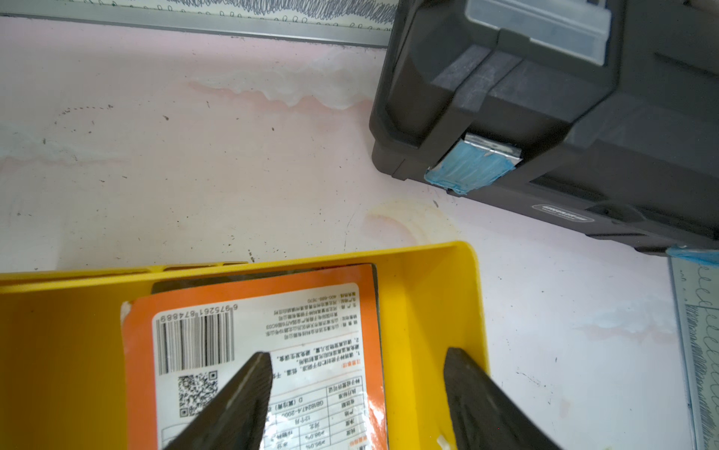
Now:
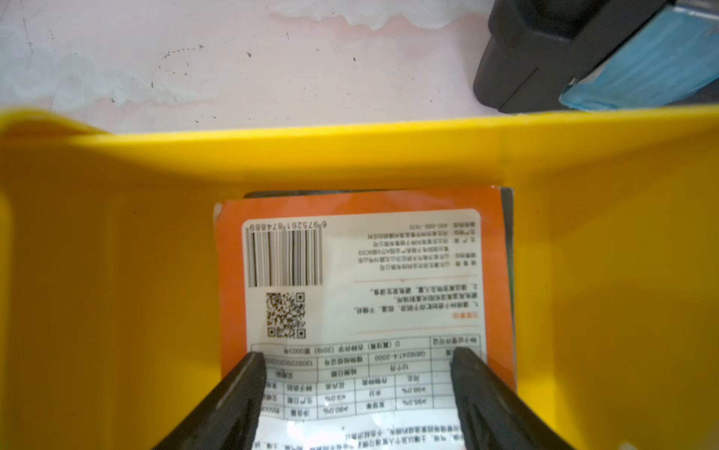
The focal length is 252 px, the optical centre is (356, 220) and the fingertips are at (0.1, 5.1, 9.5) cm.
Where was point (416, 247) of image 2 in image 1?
[313, 316]
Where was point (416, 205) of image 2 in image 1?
[312, 283]
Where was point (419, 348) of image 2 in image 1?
[318, 399]
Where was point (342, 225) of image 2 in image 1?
[251, 306]
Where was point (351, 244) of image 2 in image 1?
[260, 321]
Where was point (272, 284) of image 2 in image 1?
[184, 368]
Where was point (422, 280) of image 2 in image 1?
[318, 342]
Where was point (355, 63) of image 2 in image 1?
[273, 132]
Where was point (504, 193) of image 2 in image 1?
[373, 267]
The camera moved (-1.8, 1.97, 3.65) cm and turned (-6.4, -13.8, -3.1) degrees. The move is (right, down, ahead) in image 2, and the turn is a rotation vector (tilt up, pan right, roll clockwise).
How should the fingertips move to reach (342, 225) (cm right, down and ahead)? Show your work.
In image 1: (251, 306)
Lens distortion: small, but non-square pixels can throw off triangulation
Depth by eye ≈ 9.5 cm
Right of the camera = (x - centre x) * depth / focal length = (342 - 356) * 9.5 / 252 = -0.5 cm
Down from the camera = (y - centre y) * depth / focal length = (225 - 220) * 9.5 / 252 = 0.2 cm
From the fingertips = (right, down, depth) - fingertips = (-0.5, 0.2, 9.5) - (0.1, 5.1, 9.5) = (-0.6, -4.9, 0.0) cm
Between the fingers? no
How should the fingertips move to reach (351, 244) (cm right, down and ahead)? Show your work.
In image 1: (260, 321)
Lens distortion: small, but non-square pixels can throw off triangulation
Depth by eye ≈ 9.5 cm
Right of the camera = (x - centre x) * depth / focal length = (351 - 356) * 9.5 / 252 = -0.2 cm
Down from the camera = (y - centre y) * depth / focal length = (244 - 220) * 9.5 / 252 = 0.9 cm
From the fingertips = (right, down, depth) - fingertips = (-0.2, 0.9, 9.5) - (0.1, 5.1, 9.5) = (-0.3, -4.2, 0.0) cm
Between the fingers? no
